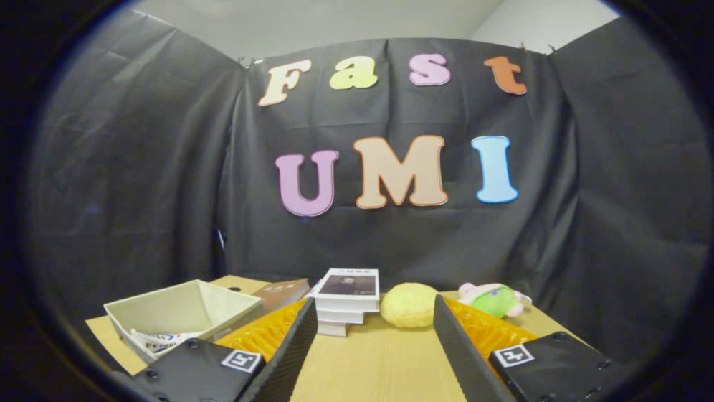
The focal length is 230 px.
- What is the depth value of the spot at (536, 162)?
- 32.0 in.
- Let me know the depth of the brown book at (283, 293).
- Approximately 25.1 in.
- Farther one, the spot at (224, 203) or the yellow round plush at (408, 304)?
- I think the spot at (224, 203).
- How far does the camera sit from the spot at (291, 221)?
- Depth: 43.6 in.
